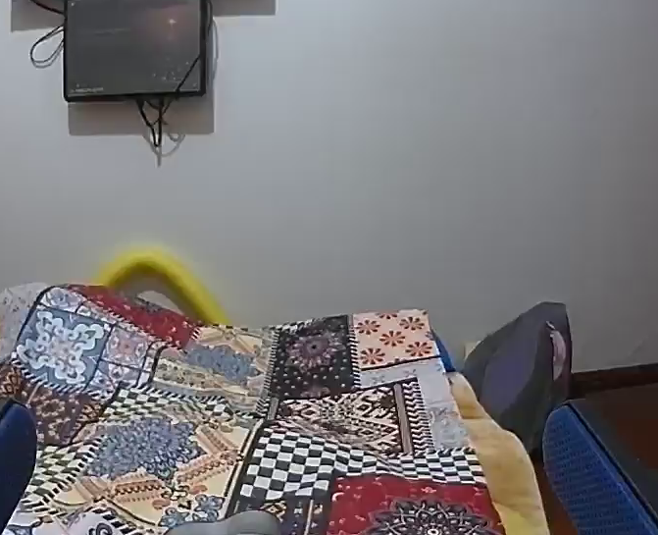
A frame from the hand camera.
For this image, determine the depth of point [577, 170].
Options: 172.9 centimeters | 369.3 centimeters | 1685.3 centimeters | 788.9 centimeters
172.9 centimeters
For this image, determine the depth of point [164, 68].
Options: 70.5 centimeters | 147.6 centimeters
147.6 centimeters
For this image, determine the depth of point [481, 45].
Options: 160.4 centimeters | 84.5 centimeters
160.4 centimeters
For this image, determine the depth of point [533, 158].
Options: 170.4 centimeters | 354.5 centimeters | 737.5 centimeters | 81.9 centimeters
170.4 centimeters
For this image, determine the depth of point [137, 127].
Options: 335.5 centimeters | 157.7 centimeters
157.7 centimeters
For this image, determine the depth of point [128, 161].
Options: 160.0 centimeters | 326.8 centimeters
160.0 centimeters
